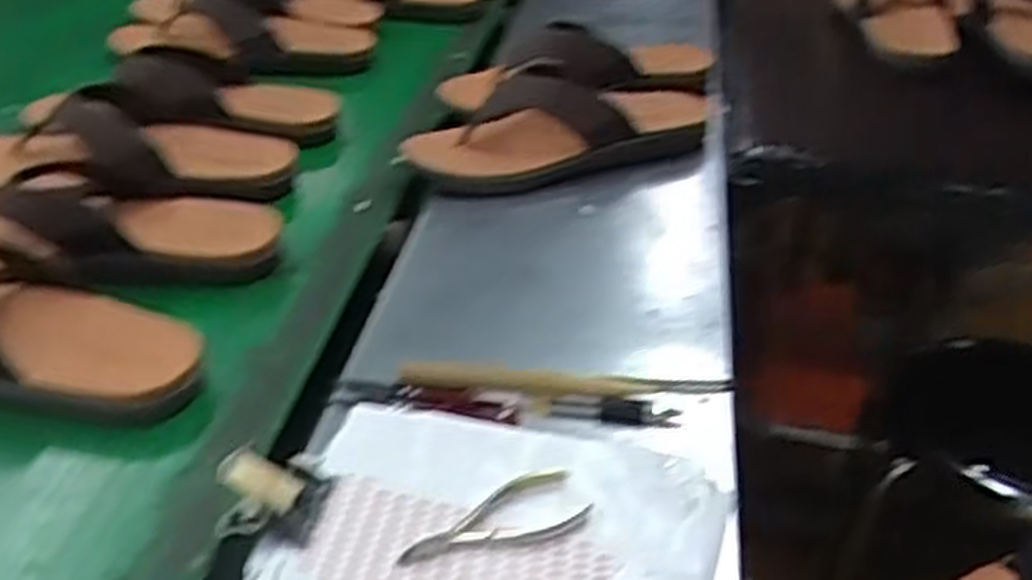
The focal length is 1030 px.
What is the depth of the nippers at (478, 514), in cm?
53.6
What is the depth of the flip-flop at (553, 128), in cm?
89.8
